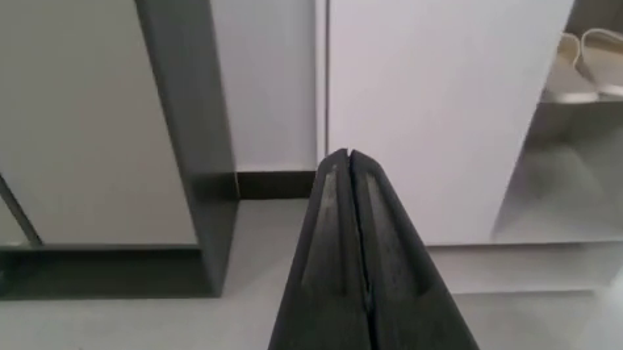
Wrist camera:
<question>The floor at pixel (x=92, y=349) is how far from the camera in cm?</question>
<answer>approximately 64.1 cm</answer>
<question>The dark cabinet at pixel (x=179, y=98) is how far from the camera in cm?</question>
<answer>approximately 51.0 cm</answer>
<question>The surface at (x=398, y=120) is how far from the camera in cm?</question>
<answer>approximately 48.2 cm</answer>
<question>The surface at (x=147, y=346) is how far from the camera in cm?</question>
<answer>approximately 64.3 cm</answer>
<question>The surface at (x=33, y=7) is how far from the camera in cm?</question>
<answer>approximately 40.6 cm</answer>
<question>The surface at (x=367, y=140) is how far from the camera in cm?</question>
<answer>approximately 49.9 cm</answer>
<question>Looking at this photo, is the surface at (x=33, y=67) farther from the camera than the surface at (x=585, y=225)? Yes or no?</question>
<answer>no</answer>
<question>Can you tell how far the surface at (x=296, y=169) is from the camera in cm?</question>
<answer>approximately 86.5 cm</answer>
